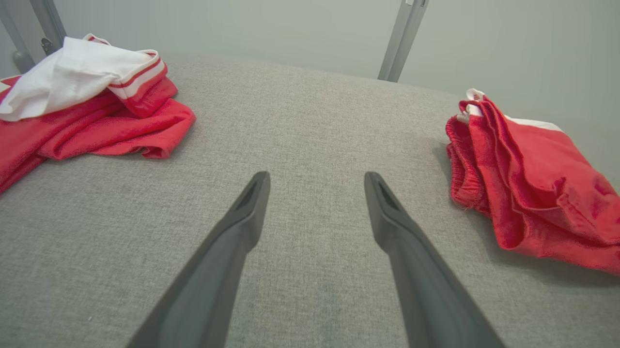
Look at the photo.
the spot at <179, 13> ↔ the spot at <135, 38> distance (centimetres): 17.6
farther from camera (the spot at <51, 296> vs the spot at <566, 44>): spot at <566, 44>
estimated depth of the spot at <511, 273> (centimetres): 17.1
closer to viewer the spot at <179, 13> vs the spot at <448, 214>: spot at <448, 214>
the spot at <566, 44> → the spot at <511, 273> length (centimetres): 88.6
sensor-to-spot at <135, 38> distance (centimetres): 69.8
